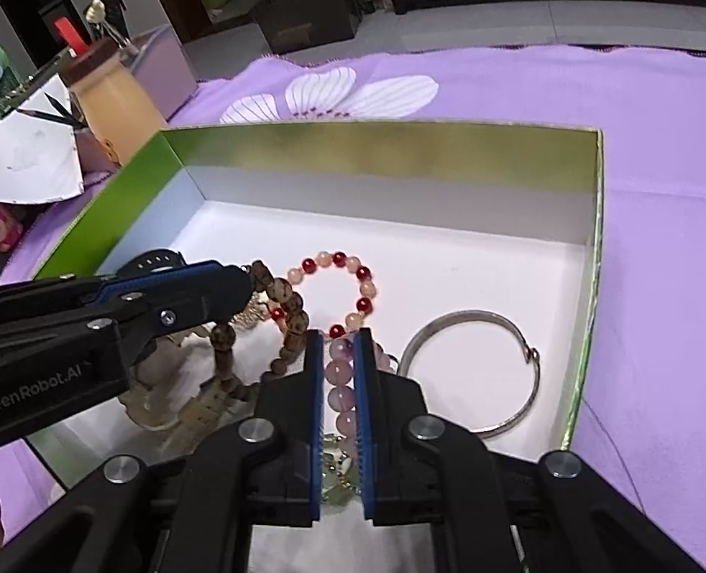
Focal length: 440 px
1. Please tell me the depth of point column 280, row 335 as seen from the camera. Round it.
approximately 23 centimetres
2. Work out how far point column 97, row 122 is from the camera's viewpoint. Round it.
approximately 34 centimetres
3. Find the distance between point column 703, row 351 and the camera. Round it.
approximately 15 centimetres
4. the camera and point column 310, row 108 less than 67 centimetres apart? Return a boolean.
true
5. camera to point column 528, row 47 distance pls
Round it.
approximately 34 centimetres
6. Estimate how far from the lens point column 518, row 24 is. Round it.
approximately 125 centimetres
